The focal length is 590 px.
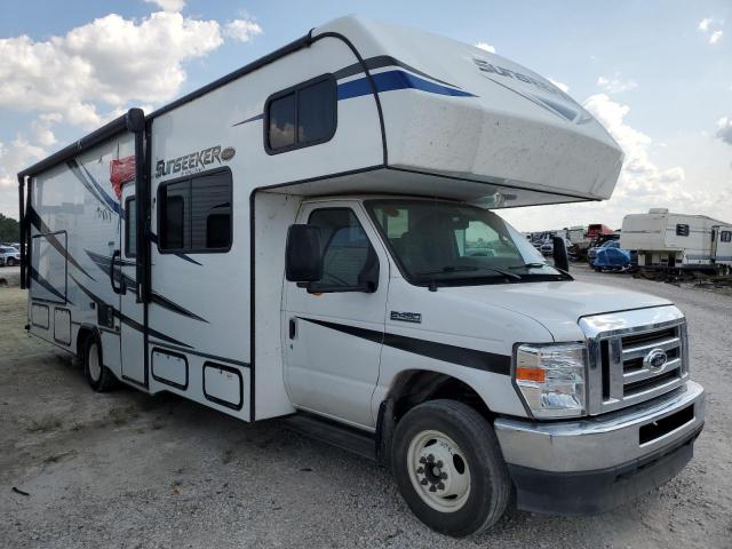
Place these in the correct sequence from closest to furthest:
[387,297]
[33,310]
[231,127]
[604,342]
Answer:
[604,342] → [387,297] → [231,127] → [33,310]

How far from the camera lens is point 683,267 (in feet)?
90.9

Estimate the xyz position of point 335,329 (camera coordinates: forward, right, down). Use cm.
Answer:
(432, -22, 40)

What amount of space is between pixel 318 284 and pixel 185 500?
182 cm

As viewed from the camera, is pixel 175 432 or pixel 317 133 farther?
pixel 175 432

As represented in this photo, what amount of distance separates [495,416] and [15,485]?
3.68 metres

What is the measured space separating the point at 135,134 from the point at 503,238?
3.85m

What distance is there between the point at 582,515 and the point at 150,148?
512 centimetres

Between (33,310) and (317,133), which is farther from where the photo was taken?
(33,310)

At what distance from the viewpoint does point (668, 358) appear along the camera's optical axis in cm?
377

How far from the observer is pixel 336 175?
3.99 m

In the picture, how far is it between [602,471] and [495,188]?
2.23 meters

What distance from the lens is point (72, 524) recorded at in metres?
3.91

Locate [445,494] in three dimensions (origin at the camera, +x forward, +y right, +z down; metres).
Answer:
(3.64, 0.49, 1.35)

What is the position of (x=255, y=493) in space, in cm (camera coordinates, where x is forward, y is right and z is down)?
(434, -81, 160)

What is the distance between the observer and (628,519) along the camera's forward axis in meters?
3.88

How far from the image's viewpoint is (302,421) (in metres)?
4.73

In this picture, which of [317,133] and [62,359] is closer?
[317,133]

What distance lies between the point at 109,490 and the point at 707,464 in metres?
4.71

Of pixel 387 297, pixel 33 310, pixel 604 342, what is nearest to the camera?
pixel 604 342

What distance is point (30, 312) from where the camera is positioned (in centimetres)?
952

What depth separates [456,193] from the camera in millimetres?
4727

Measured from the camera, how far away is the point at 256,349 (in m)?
4.71
